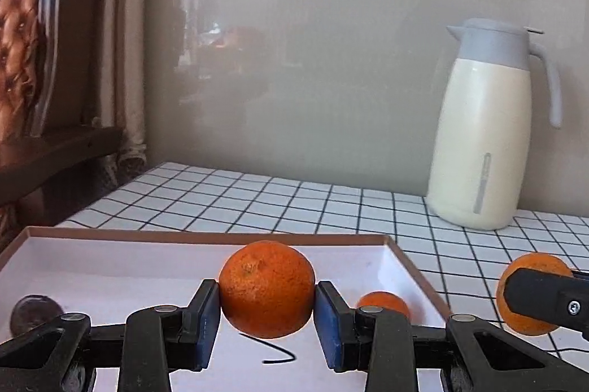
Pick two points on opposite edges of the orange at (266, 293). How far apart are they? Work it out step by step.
Physical size ≈ 3.5 cm
Opposite edges: (266, 240), (266, 338)
Apparent size = 338 − 240 = 98 px
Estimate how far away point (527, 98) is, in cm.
46.0
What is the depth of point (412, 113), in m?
0.614
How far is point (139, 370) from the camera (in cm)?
7.3
